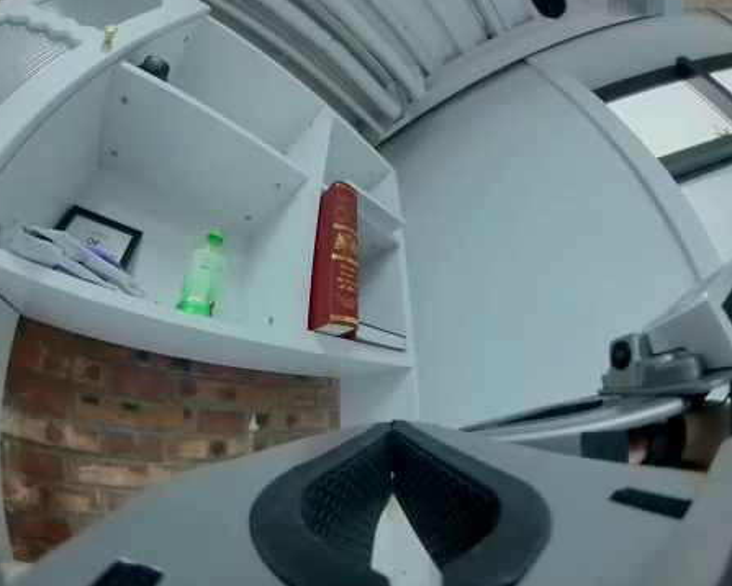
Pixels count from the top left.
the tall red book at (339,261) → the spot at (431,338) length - 612 millimeters
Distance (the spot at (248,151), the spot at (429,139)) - 1170 millimeters
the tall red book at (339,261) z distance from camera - 368 millimeters
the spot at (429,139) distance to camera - 1221 millimeters
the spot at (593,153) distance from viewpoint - 602 millimeters
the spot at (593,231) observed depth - 566 millimeters
